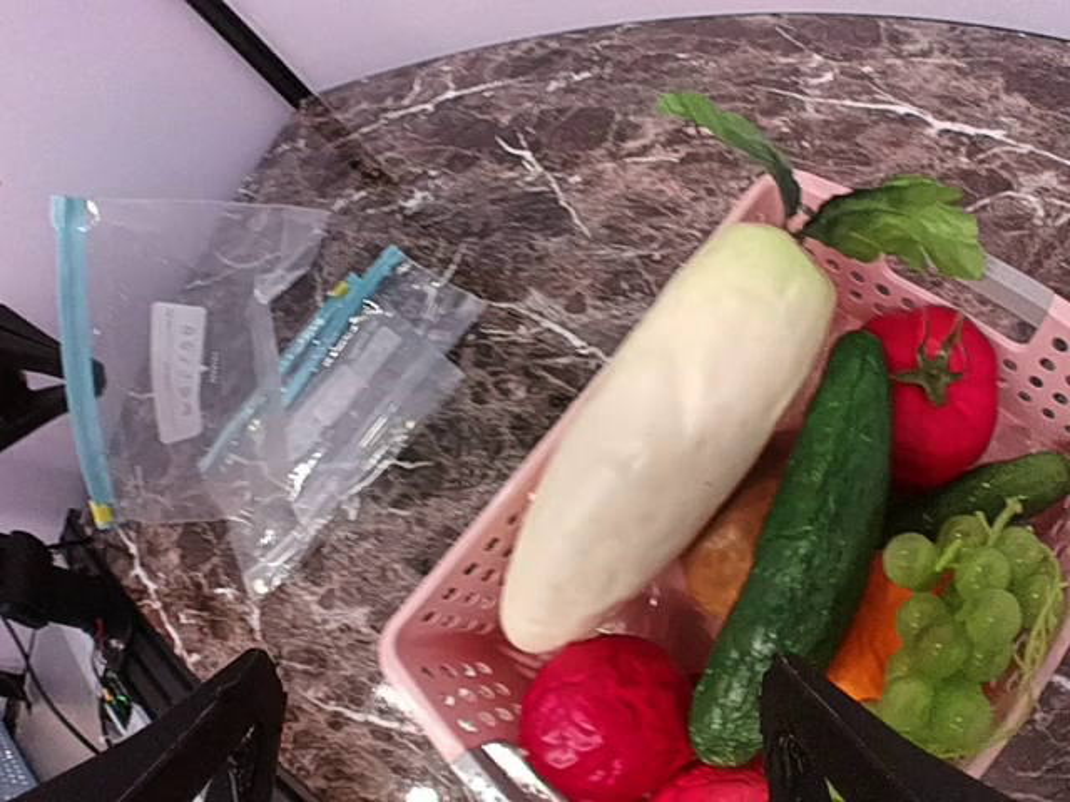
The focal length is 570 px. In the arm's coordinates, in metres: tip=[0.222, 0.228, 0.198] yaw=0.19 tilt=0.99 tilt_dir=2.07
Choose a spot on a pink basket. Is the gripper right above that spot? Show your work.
Pink basket: pixel (447, 659)
Spot straight below the gripper: (667, 676)
Error right in the image ≈ -0.106 m
Error up in the image ≈ 0.010 m
Image right, in the arm's axes = (cos(yaw), sin(yaw)) = (cos(0.19), sin(0.19)) = (0.982, 0.189)
Image up, in the arm's axes = (-sin(yaw), cos(yaw)) = (-0.189, 0.982)
Move = error right × image right + error up × image up = -0.106 × (0.982, 0.189) + 0.010 × (-0.189, 0.982) = (-0.106, -0.010) m
Goal = tip + move = (0.222, 0.228) + (-0.106, -0.010) = (0.116, 0.218) m
Length of the move = √((-0.106)² + (-0.010)²) = 0.106 m
Lined up (within 0.02 m)? 0.106 ≥ 0.02, so no
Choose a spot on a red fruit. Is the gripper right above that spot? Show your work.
Red fruit: pixel (942, 360)
Spot straight below the gripper: (667, 676)
Error right in the image ≈ 0.130 m
Error up in the image ≈ 0.102 m
Image right, in the arm's axes = (cos(yaw), sin(yaw)) = (cos(0.19), sin(0.19)) = (0.982, 0.189)
Image up, in the arm's axes = (-sin(yaw), cos(yaw)) = (-0.189, 0.982)
Move = error right × image right + error up × image up = 0.130 × (0.982, 0.189) + 0.102 × (-0.189, 0.982) = (0.108, 0.125) m
Goal = tip + move = (0.222, 0.228) + (0.108, 0.125) = (0.330, 0.353) m
Length of the move = √(0.108² + 0.125²) = 0.165 m
Lined up (within 0.02 m)? 0.165 ≥ 0.02, so no
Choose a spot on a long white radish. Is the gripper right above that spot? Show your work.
Long white radish: pixel (686, 408)
Spot straight below the gripper: (667, 676)
Error right in the image ≈ 0.025 m
Error up in the image ≈ 0.086 m
Image right, in the arm's axes = (cos(yaw), sin(yaw)) = (cos(0.19), sin(0.19)) = (0.982, 0.189)
Image up, in the arm's axes = (-sin(yaw), cos(yaw)) = (-0.189, 0.982)
Move = error right × image right + error up × image up = 0.025 × (0.982, 0.189) + 0.086 × (-0.189, 0.982) = (0.008, 0.089) m
Goal = tip + move = (0.222, 0.228) + (0.008, 0.089) = (0.230, 0.317) m
Length of the move = √(0.008² + 0.089²) = 0.089 m
Lined up (within 0.02 m)? 0.089 ≥ 0.02, so no
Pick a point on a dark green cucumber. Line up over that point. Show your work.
Dark green cucumber: pixel (823, 530)
Spot straight below the gripper: (667, 676)
Error right in the image ≈ 0.063 m
Error up in the image ≈ 0.042 m
Image right, in the arm's axes = (cos(yaw), sin(yaw)) = (cos(0.19), sin(0.19)) = (0.982, 0.189)
Image up, in the arm's axes = (-sin(yaw), cos(yaw)) = (-0.189, 0.982)
Move = error right × image right + error up × image up = 0.063 × (0.982, 0.189) + 0.042 × (-0.189, 0.982) = (0.054, 0.053) m
Goal = tip + move = (0.222, 0.228) + (0.054, 0.053) = (0.276, 0.281) m
Length of the move = √(0.054² + 0.053²) = 0.076 m
Lined up before moving (within 0.02 m)? 0.076 ≥ 0.02, so no
